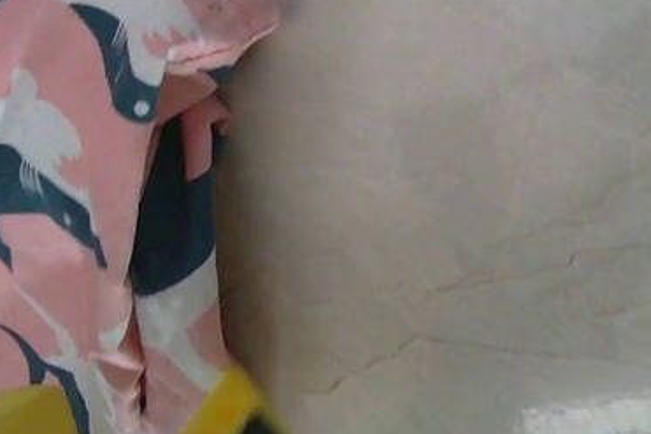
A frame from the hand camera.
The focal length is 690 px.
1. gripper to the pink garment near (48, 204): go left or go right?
left
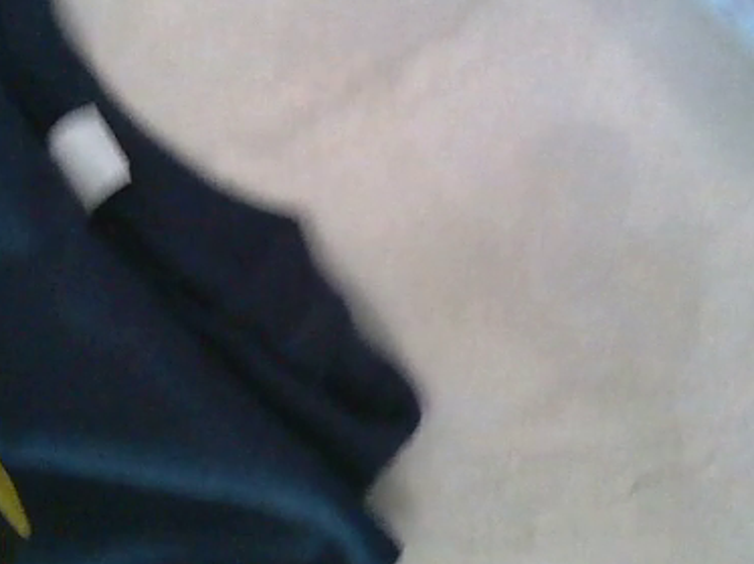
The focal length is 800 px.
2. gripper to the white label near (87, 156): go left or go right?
left
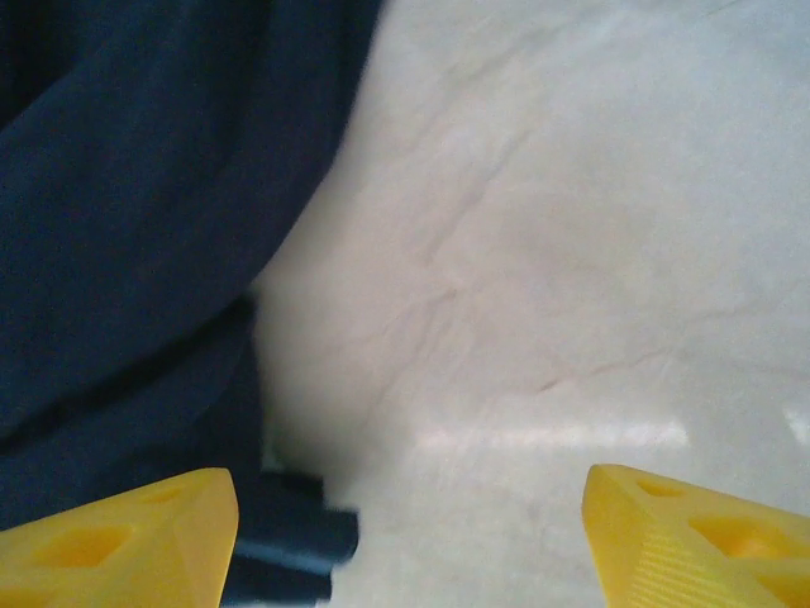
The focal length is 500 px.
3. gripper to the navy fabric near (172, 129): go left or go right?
left
